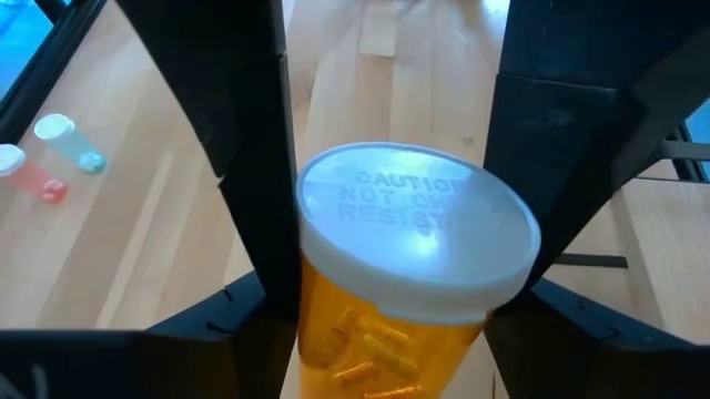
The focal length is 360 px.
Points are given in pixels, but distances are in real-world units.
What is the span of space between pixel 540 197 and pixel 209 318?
0.07 metres

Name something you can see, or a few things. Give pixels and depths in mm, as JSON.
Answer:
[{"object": "orange medicine bottle", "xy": [377, 331], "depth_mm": 66}]

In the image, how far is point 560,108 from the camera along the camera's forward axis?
2.60 inches

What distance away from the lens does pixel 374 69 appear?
0.46m

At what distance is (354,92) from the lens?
0.44 m

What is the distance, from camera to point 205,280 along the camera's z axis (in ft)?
1.06

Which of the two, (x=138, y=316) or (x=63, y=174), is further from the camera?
(x=63, y=174)

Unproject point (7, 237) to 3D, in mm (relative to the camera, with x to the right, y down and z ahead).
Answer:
(-328, 33, 333)

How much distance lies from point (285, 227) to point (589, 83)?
0.06 meters

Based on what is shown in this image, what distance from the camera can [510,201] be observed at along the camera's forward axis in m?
0.07

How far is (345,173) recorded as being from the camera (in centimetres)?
7.7

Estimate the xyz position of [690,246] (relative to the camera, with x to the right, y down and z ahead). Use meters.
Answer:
(0.185, 0.024, 0.198)

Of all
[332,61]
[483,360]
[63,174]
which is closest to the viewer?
[483,360]

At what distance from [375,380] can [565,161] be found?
0.190 feet

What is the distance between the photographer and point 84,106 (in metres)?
0.41

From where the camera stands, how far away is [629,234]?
20.3 centimetres

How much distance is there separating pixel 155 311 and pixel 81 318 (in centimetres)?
6.1

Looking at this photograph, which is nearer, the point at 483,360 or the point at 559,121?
the point at 559,121
